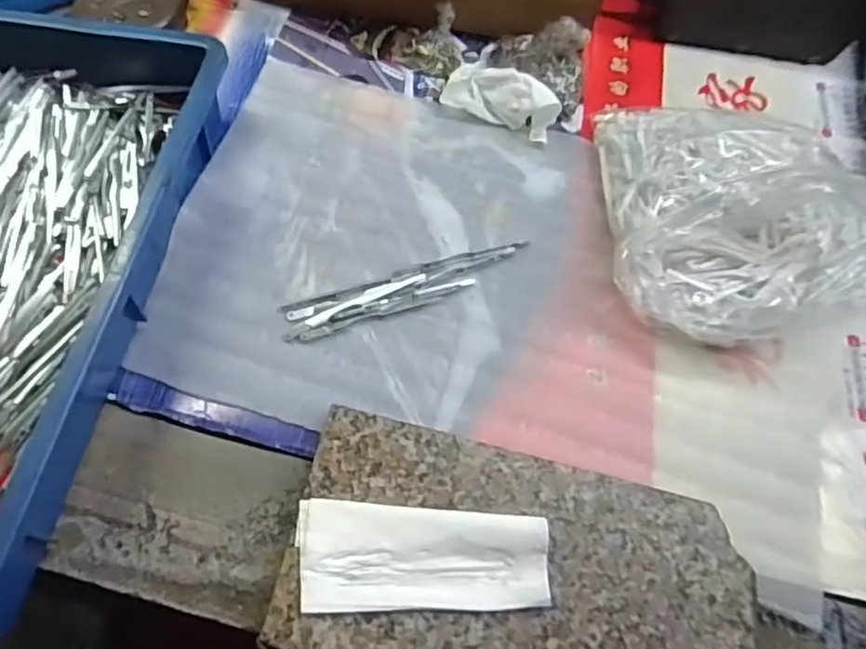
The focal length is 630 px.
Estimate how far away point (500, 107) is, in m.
0.496
